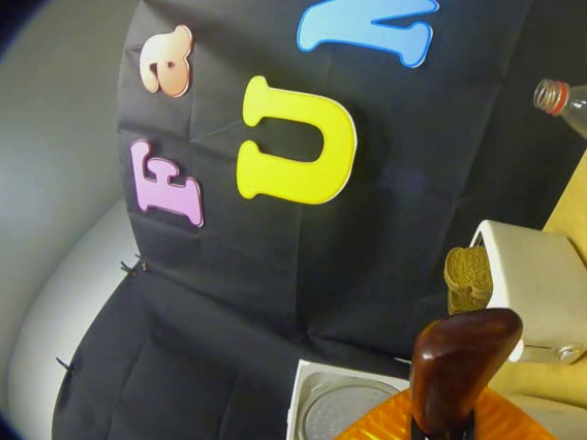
How much farther the cooker lid seen at column 338, row 413 is than the white toaster seen at column 545, row 289 from the camera: 15.1 centimetres.
The distance from the camera to the spot at pixel column 412, row 84 comes out to 59.3 centimetres.
The spot at pixel column 314, row 246 has a depth from the camera of 91.5 centimetres.
Measured point to point, the white toaster seen at column 545, row 289 and the cooker lid seen at column 338, row 413 are 38.7 centimetres apart.
